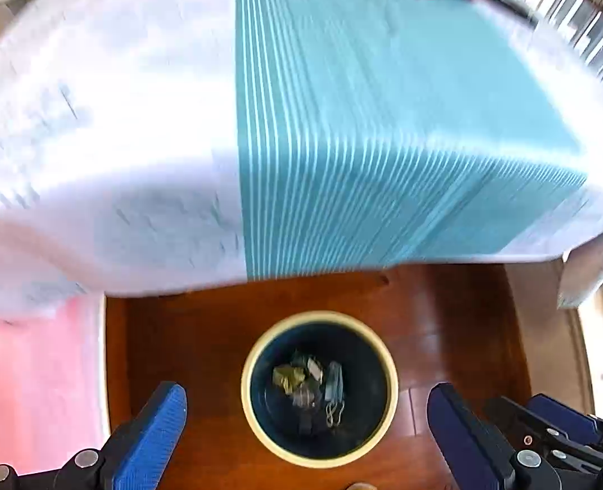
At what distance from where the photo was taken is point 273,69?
0.167 metres

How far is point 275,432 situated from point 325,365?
0.178 meters

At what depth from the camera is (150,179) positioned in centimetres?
13.9

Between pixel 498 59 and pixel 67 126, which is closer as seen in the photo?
pixel 67 126

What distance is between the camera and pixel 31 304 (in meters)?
0.211

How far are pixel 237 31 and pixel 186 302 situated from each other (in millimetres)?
673

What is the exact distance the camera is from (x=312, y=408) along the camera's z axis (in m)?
0.682

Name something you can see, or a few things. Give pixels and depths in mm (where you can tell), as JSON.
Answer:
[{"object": "cloth-covered desk", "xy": [348, 109], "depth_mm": 159}, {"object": "round bin", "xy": [261, 418]}]

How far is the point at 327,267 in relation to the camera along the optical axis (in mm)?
249

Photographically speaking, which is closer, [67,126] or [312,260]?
[67,126]

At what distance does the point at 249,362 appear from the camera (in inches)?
19.51

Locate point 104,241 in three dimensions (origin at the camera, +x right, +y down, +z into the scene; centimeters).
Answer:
(-10.6, -0.5, 16.5)

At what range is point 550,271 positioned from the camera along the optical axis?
619mm

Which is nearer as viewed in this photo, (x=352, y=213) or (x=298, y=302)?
(x=352, y=213)

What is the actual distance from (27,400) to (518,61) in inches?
21.25

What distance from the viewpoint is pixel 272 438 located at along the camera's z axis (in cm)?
47.2

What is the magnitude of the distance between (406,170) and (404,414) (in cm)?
71.3

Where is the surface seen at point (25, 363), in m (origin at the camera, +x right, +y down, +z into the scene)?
(-0.269, 0.100, 0.239)
